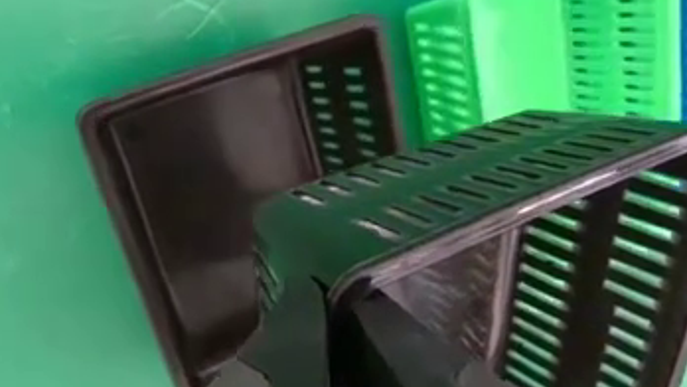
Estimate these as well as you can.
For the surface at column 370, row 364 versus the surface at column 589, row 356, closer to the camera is the surface at column 370, row 364.
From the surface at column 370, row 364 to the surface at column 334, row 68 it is 0.188 m.
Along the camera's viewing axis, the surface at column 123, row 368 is 0.276 m out.
